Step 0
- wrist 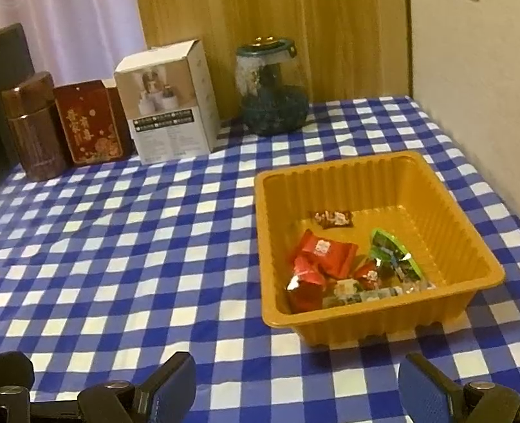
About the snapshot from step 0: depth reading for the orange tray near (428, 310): 41 cm
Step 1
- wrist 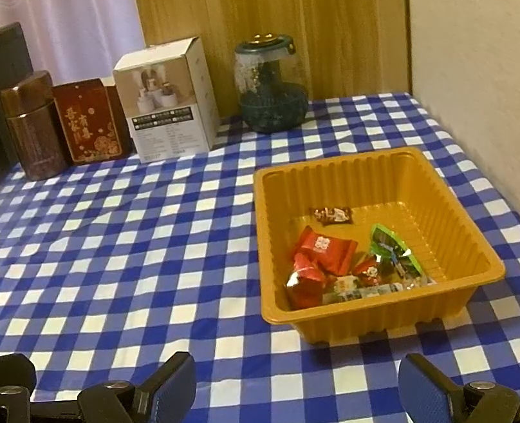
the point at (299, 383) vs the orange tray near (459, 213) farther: the orange tray near (459, 213)
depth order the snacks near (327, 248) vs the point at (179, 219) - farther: the point at (179, 219)
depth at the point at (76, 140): 87 cm
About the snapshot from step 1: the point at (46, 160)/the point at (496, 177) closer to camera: the point at (496, 177)
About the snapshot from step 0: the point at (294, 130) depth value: 87 cm
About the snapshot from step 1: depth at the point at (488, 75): 58 cm
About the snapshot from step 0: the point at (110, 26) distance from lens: 166 cm
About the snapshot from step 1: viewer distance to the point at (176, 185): 76 cm
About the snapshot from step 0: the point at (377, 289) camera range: 47 cm
